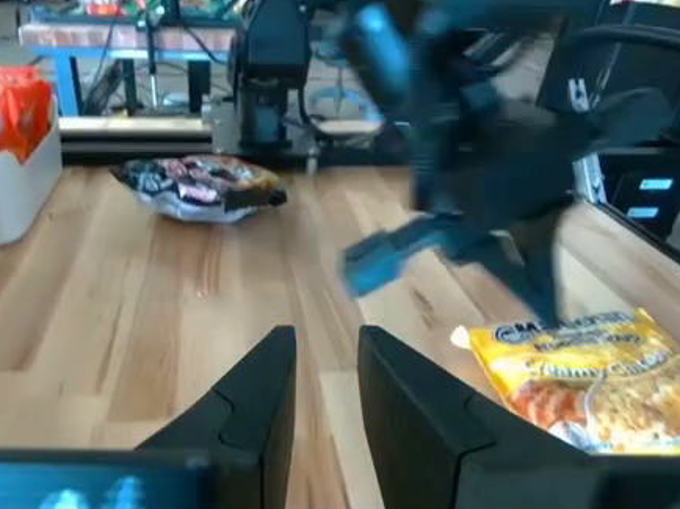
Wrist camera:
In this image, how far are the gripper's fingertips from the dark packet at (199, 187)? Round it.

35 cm

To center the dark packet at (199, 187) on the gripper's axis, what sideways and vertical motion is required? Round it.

left by 9 cm, then down by 3 cm

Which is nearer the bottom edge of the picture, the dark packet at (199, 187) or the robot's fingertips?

the robot's fingertips

